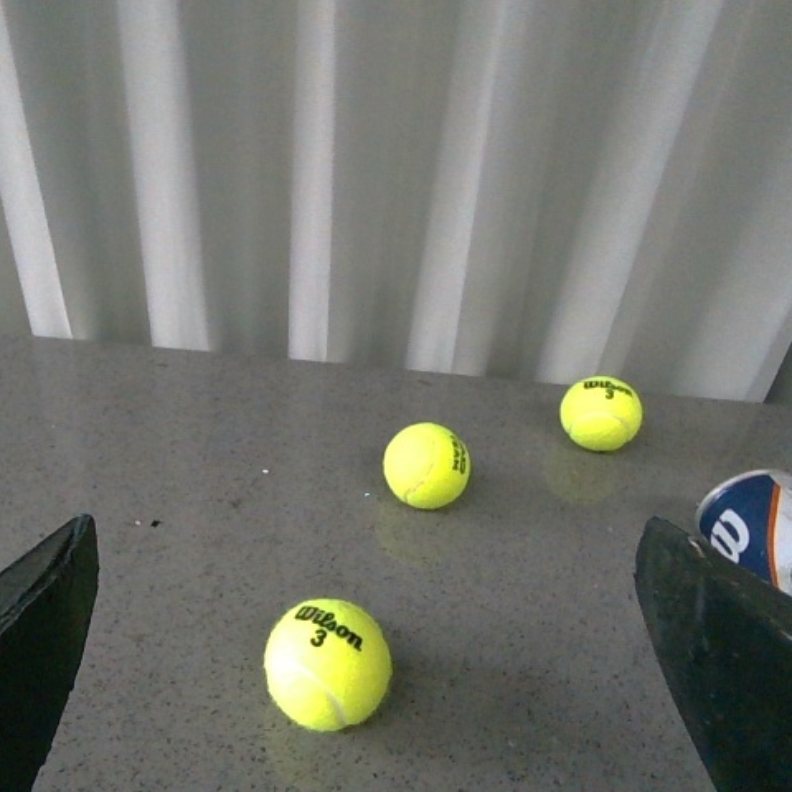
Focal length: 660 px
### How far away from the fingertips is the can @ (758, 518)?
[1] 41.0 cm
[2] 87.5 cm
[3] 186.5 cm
1

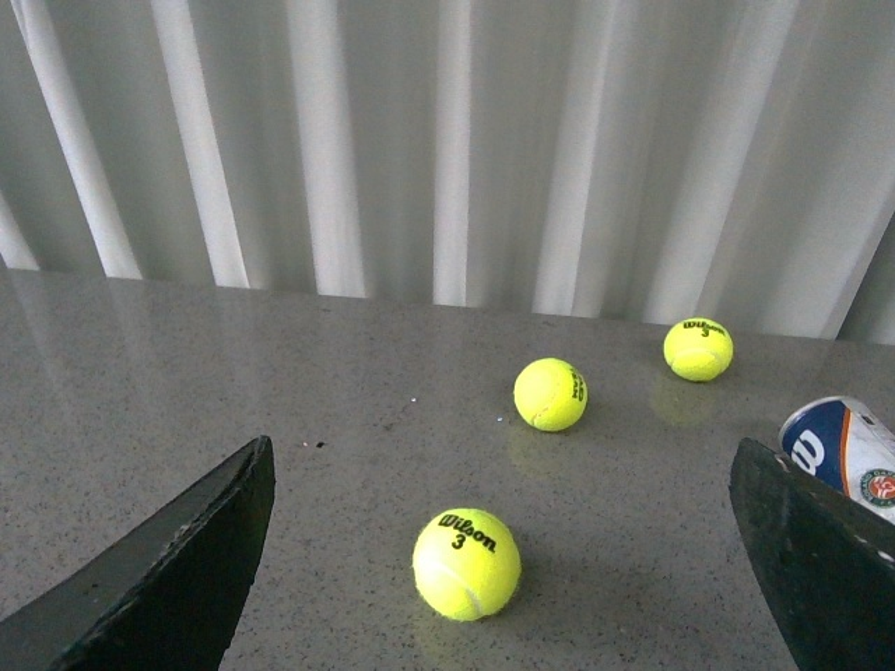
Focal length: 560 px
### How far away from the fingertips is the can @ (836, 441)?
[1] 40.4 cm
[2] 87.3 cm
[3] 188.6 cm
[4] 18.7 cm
1

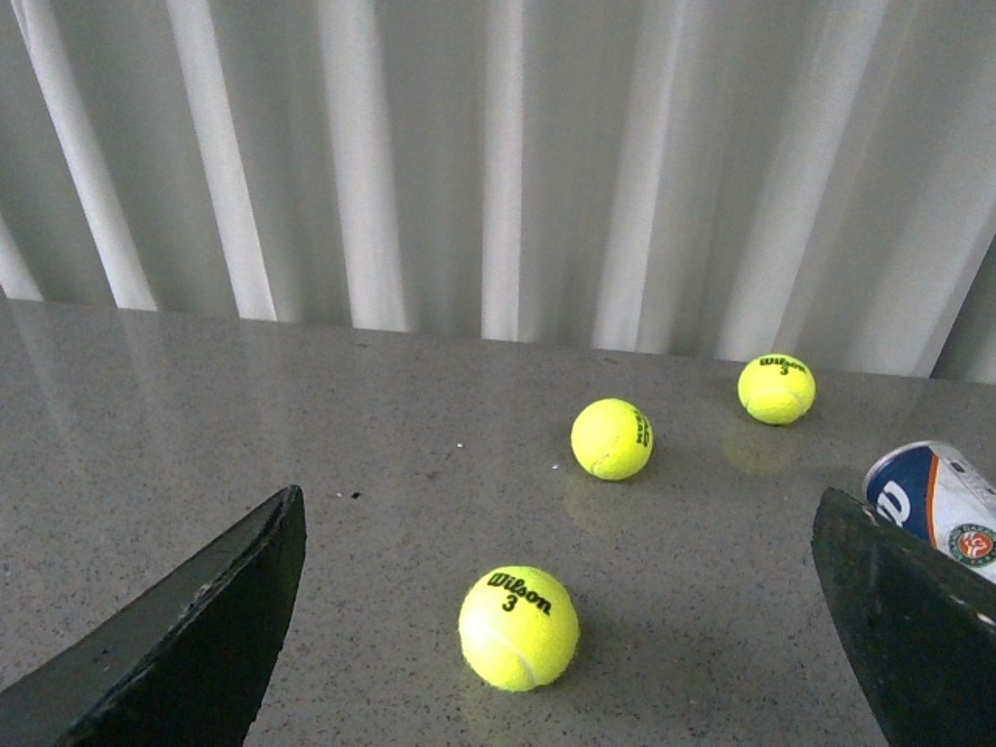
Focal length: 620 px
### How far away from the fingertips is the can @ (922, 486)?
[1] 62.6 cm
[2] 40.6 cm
2

